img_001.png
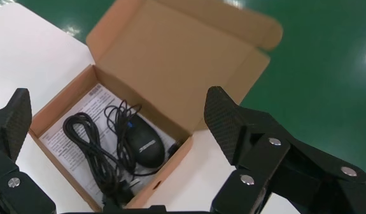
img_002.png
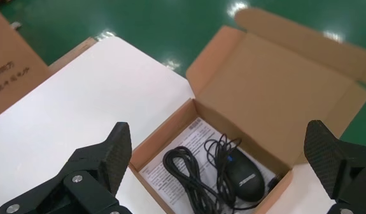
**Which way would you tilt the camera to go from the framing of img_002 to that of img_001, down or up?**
down

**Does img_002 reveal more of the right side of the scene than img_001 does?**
no

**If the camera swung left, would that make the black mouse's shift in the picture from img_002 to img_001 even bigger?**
no

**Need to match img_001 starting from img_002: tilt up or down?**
down

